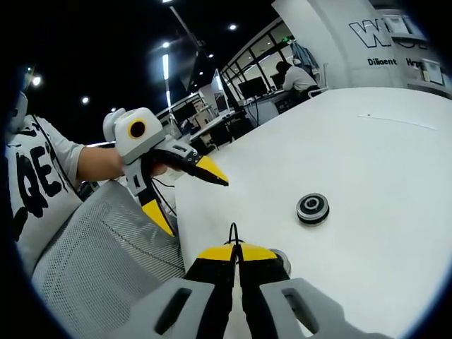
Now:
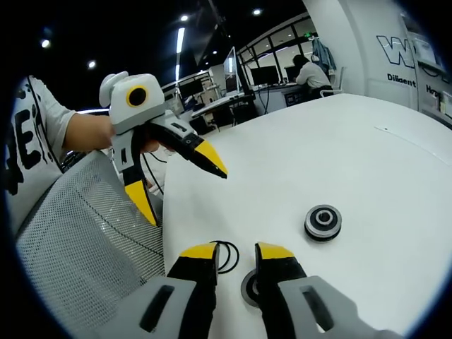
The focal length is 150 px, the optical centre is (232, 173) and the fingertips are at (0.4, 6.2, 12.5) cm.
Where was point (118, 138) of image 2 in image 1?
[128, 167]
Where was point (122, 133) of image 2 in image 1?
[131, 162]
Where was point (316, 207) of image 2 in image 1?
[304, 197]
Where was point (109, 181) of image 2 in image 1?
[127, 204]
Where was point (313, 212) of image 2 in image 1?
[302, 201]
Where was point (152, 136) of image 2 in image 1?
[158, 160]
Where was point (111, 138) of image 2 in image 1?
[122, 168]
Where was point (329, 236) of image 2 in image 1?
[318, 217]
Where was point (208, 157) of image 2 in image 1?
[209, 169]
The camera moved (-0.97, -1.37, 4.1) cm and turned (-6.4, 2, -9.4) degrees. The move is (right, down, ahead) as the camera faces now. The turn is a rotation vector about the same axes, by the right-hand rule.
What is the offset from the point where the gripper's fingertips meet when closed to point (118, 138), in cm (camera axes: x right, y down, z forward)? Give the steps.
In image 1: (128, 167)
Lens distortion: too large to triangulate
Depth ≈ 14.6 cm
Right of the camera ≈ -14.6 cm
Down from the camera ≈ -4.5 cm
From the fingertips = (right, down, depth) - fingertips = (-14.6, -4.5, 14.6) - (0.4, 6.2, 12.5) = (-15.0, -10.7, 2.1) cm
Between the fingers? no
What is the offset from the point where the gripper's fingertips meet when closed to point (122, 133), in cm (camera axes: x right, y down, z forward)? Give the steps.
In image 1: (131, 162)
Lens distortion: too large to triangulate
Depth ≈ 15.0 cm
Right of the camera ≈ -14.2 cm
Down from the camera ≈ -5.2 cm
From the fingertips = (right, down, depth) - fingertips = (-14.2, -5.2, 15.0) - (0.4, 6.2, 12.5) = (-14.6, -11.4, 2.5) cm
Between the fingers? no
